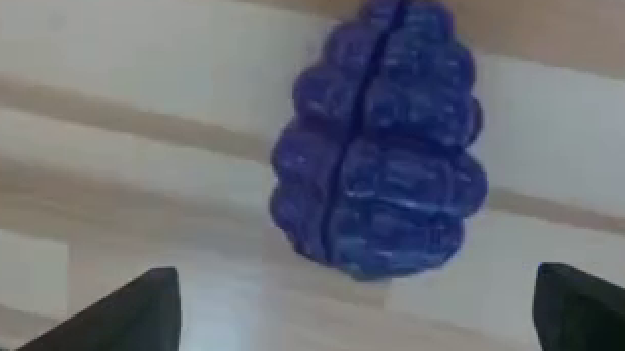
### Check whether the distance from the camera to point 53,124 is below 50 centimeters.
Yes.

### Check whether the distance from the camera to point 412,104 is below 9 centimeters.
No.

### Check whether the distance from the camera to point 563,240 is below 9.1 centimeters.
No.

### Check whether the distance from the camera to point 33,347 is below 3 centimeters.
No.

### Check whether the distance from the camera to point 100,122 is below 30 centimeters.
Yes.

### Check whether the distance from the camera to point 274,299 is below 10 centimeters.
No.

